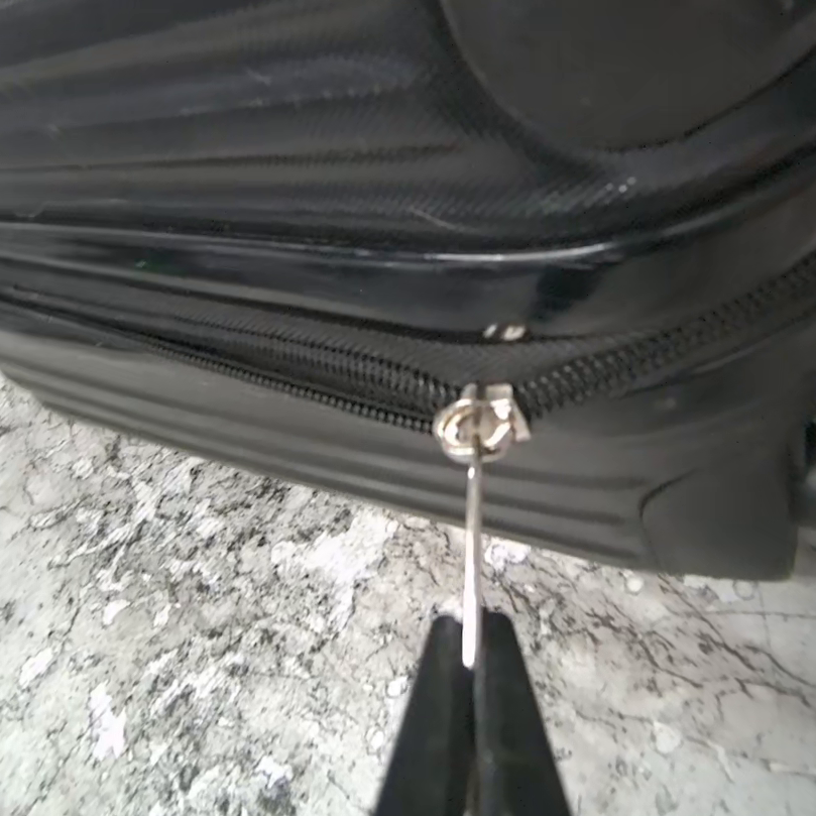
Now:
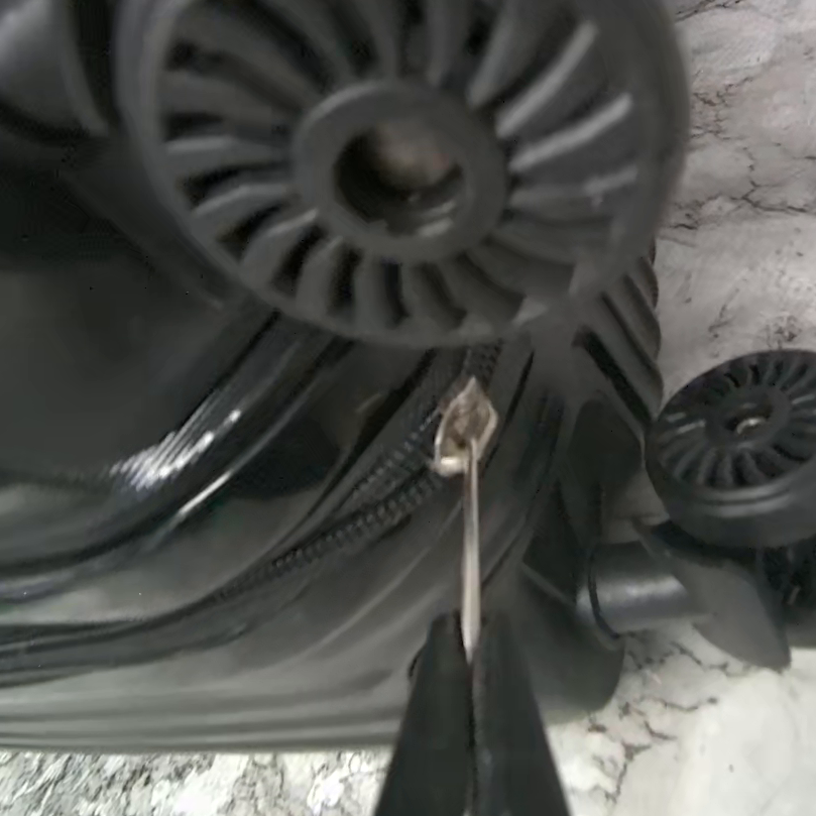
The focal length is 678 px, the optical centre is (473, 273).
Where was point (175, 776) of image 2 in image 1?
[301, 536]
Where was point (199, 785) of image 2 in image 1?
[335, 545]
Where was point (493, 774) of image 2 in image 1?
on the gripper
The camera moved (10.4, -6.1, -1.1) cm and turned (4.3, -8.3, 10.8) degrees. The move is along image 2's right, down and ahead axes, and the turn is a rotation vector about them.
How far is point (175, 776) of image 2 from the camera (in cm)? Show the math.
Same point in image 1: (301, 536)
Lens distortion: small, but non-square pixels can throw off triangulation
Depth by eye ≈ 25.5 cm
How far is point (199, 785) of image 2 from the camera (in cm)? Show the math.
Same point in image 1: (335, 545)
Lens distortion: small, but non-square pixels can throw off triangulation
Depth by eye ≈ 24.6 cm
